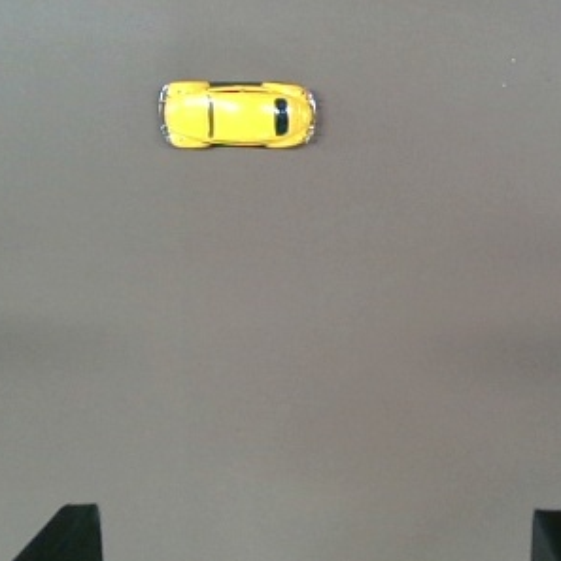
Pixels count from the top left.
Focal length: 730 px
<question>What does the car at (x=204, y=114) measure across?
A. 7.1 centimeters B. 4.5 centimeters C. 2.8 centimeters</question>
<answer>B.</answer>
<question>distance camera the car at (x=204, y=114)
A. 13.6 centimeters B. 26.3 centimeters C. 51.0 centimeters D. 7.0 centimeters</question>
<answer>C.</answer>
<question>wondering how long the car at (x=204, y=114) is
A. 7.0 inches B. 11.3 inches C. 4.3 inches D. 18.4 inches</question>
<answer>C.</answer>
